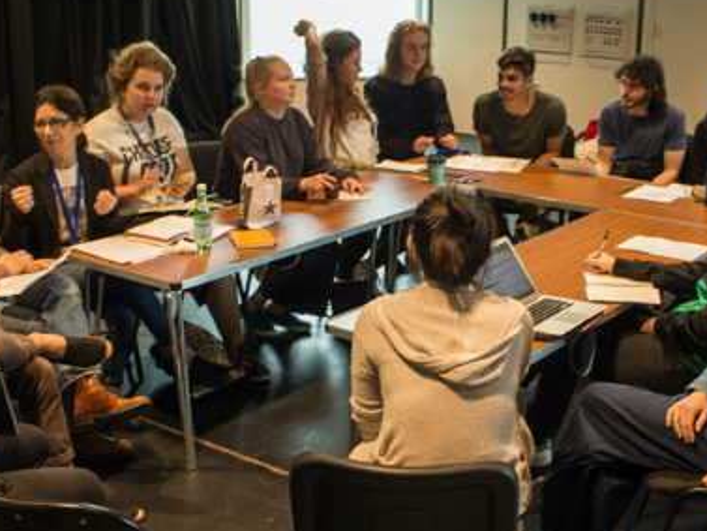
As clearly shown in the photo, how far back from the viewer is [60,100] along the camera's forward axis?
139 inches

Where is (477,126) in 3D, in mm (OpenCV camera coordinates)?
(664, -743, 5285)

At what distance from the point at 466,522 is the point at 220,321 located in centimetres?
226

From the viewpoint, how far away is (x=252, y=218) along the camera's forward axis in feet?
11.8

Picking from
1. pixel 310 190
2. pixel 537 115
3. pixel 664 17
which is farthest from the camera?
pixel 664 17

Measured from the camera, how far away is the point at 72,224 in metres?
3.62

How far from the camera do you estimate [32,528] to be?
1655 mm

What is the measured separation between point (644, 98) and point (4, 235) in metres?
3.01

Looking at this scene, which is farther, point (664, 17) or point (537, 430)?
point (664, 17)

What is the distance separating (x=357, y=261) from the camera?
4699mm

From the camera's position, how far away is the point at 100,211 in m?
3.64

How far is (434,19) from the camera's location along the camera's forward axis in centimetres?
856

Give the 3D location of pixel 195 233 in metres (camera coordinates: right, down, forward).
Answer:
(-0.53, -0.11, 3.31)

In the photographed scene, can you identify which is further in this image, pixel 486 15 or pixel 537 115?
pixel 486 15

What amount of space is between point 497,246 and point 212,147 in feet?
7.05

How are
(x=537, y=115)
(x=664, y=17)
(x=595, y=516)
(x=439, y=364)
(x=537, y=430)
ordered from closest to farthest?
(x=439, y=364), (x=595, y=516), (x=537, y=430), (x=537, y=115), (x=664, y=17)

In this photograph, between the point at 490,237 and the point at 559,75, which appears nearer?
the point at 490,237

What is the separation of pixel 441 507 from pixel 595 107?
648cm

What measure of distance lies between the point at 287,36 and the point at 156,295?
16.5ft

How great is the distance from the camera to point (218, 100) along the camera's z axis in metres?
7.98

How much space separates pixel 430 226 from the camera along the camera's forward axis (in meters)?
2.04

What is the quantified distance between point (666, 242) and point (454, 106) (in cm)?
525

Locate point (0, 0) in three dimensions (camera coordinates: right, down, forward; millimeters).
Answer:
(-2322, -1739, 6549)
